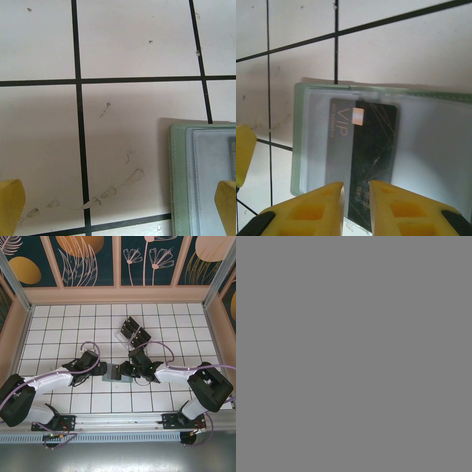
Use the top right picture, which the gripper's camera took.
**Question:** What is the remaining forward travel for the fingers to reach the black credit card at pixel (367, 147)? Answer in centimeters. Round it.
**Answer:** About 4 centimeters, forward only.

